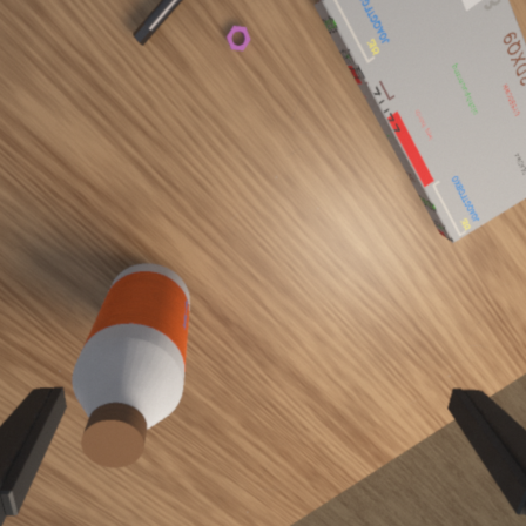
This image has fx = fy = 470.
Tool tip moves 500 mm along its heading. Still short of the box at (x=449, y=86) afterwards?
no
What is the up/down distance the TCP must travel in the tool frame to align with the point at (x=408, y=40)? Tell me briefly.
92 mm up in the tool frame.
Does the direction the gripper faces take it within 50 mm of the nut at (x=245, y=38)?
no
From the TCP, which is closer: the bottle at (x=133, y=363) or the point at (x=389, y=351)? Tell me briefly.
The bottle at (x=133, y=363) is the nearer one.
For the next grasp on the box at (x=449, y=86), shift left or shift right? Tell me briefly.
Right for the box at (x=449, y=86).
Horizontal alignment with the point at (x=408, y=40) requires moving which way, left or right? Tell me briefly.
Should be right.
